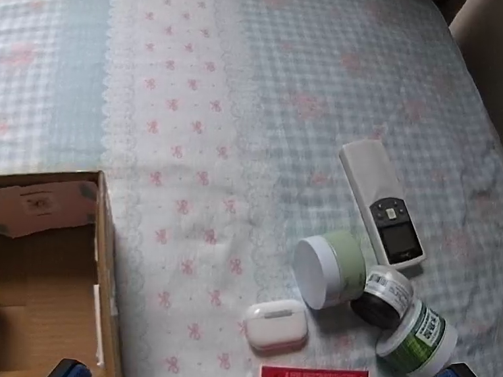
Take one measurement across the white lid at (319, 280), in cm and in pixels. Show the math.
True span: about 6.4 cm
Opposite edges: (307, 237), (326, 305)
Span in the image = sqrt((326 - 307)^2 + (305 - 237)^2) = 71 px
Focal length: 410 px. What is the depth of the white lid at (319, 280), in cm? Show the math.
Depth = focal length * true span / span in the image = 410 * 6.4 / 71 = 37.0 cm
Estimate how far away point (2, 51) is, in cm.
38.4
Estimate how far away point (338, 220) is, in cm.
43.7
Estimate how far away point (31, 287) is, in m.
0.328
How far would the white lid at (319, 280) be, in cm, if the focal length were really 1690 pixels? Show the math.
Depth = focal length * true span / span in the image = 1690 * 6.4 / 71 = 152.3 cm
